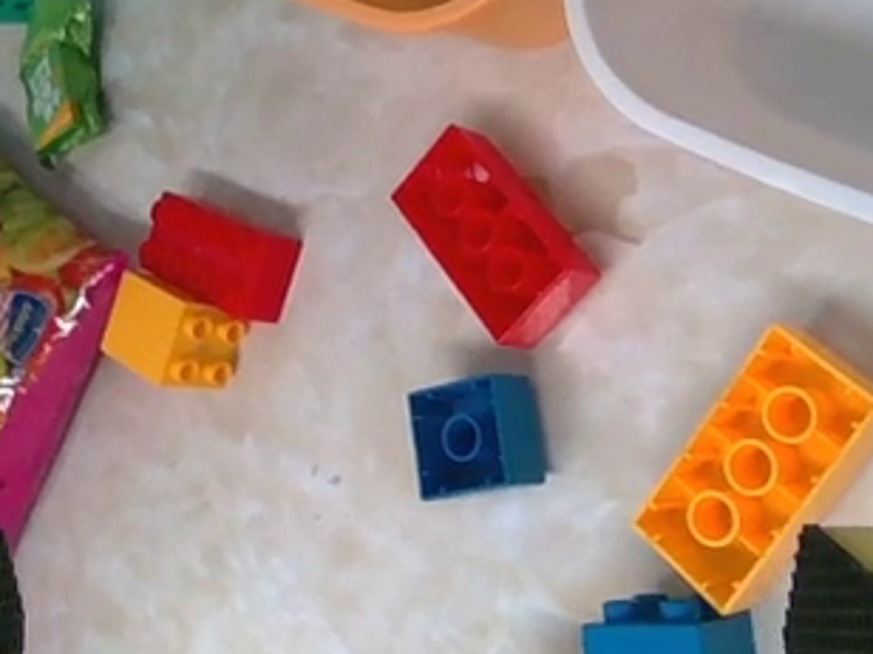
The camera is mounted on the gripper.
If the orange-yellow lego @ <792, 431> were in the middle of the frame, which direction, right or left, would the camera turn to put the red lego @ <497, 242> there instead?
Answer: left
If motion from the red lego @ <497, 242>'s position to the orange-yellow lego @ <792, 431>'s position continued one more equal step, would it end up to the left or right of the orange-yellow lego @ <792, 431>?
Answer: right
